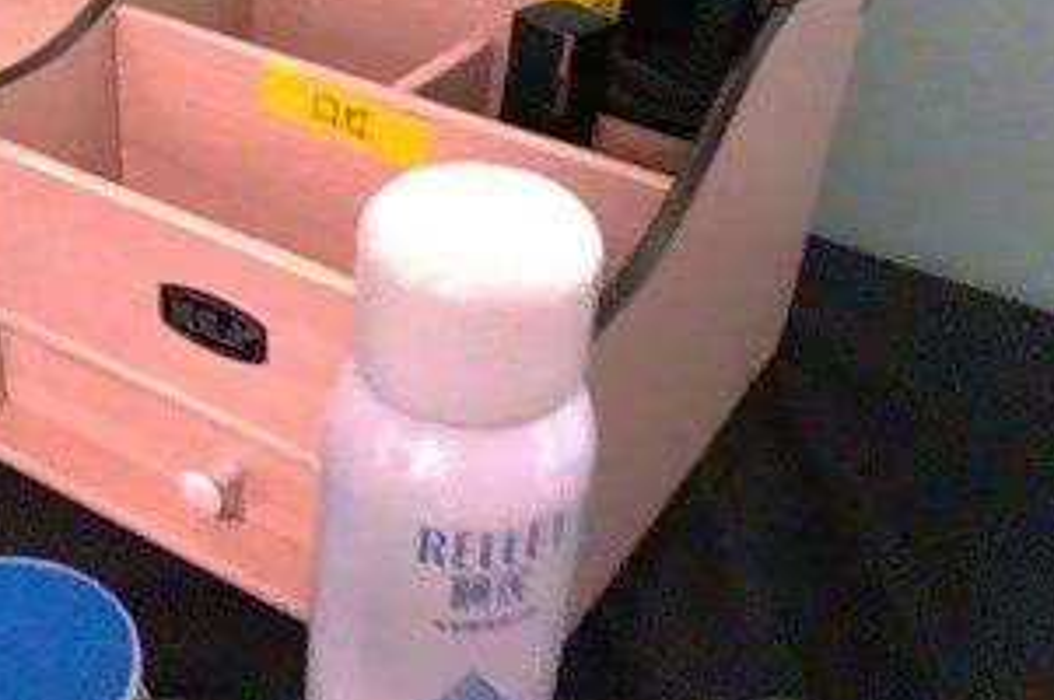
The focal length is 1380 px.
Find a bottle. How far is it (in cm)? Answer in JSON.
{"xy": [460, 428], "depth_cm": 19.8}
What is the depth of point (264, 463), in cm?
32.7
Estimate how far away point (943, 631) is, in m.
0.336
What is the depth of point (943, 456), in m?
0.394
